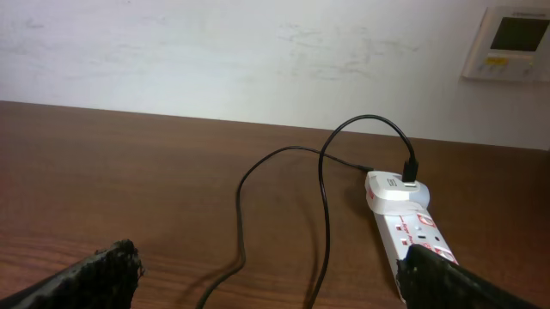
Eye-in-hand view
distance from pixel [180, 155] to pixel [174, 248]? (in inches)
About 8 inches.
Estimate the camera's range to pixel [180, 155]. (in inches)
Depth: 19 inches.
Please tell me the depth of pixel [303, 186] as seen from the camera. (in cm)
Looks like 43 centimeters.
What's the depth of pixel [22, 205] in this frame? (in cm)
It's 36 centimeters away.
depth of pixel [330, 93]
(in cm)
59 centimeters from the camera.
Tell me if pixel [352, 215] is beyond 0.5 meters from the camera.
no
